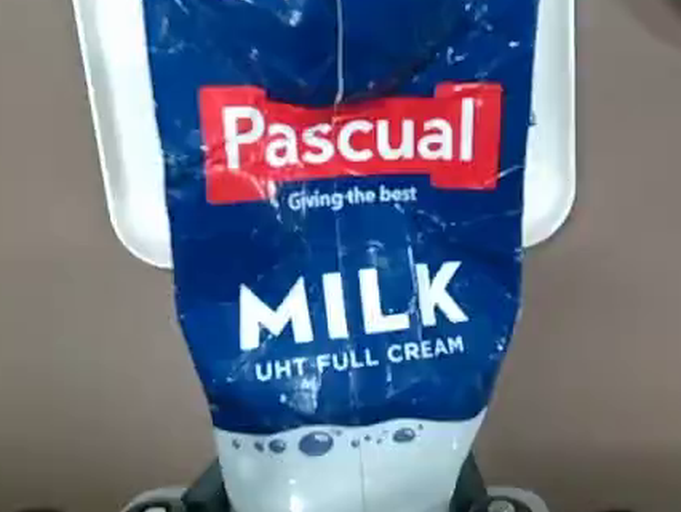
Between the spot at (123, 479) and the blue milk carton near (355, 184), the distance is 395 mm.
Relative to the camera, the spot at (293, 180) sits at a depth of 97 mm.
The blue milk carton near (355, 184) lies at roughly 98 mm from the camera.
